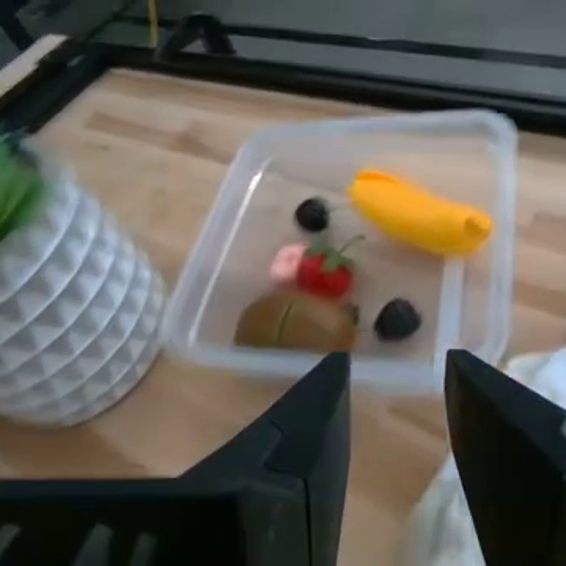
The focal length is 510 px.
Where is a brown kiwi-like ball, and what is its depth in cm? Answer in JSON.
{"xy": [291, 321], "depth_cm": 26.4}
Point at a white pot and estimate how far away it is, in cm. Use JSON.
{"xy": [33, 338], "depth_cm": 25.4}
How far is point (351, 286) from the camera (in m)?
0.325
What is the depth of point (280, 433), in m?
0.069
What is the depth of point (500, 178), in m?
0.261
